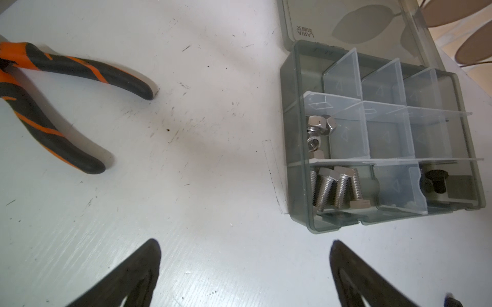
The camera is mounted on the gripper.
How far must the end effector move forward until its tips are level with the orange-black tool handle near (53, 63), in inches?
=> around 4.2 in
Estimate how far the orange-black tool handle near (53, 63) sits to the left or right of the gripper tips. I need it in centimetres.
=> left: 17.0 cm
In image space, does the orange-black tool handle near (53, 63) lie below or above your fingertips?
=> above
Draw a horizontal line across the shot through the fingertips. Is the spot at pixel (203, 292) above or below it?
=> below
